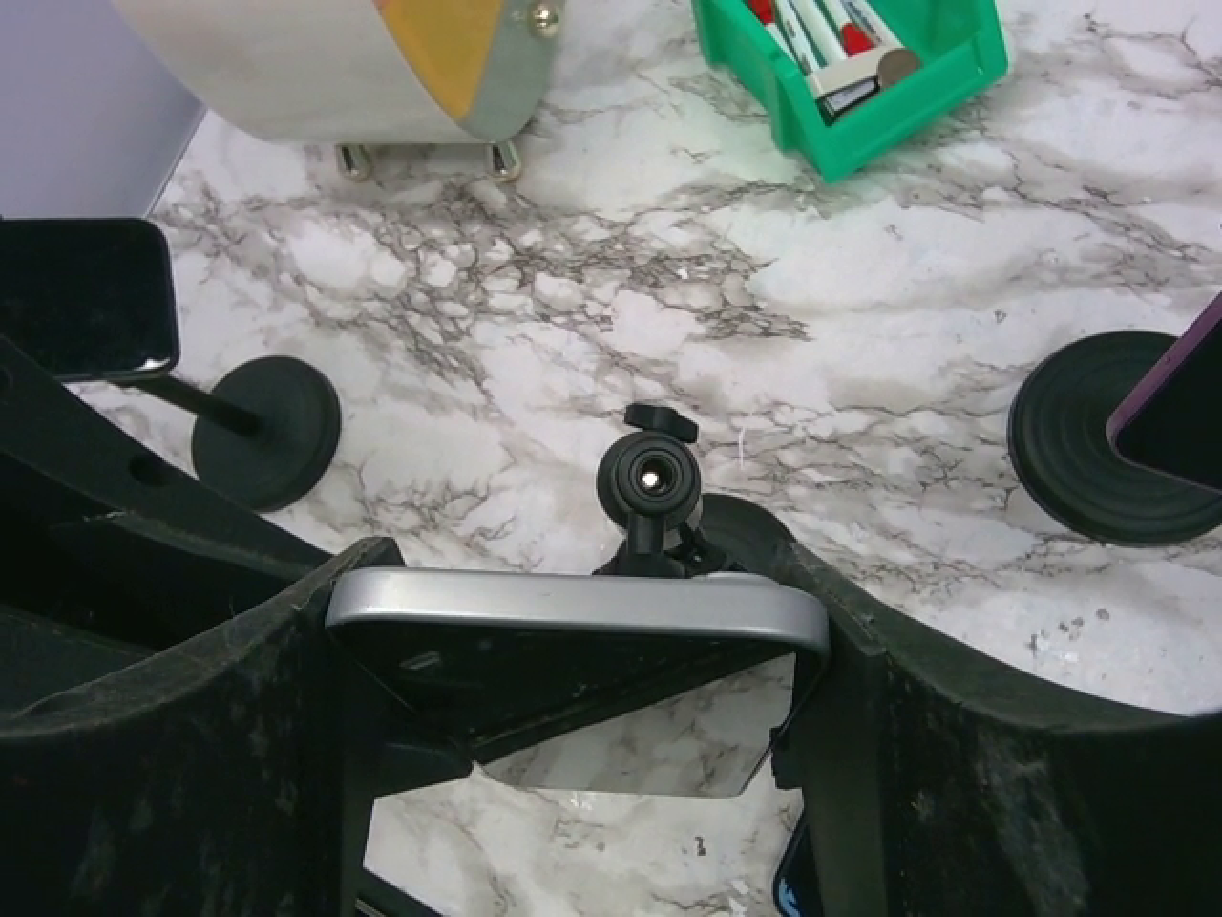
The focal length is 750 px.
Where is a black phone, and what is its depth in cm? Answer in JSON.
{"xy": [86, 285], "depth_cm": 31.6}
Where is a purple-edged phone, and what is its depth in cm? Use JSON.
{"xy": [1165, 428], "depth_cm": 22.0}
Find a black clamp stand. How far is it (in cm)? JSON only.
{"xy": [264, 438], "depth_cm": 50.1}
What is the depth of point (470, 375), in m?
0.492
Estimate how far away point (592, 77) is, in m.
0.534
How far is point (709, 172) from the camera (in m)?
0.488
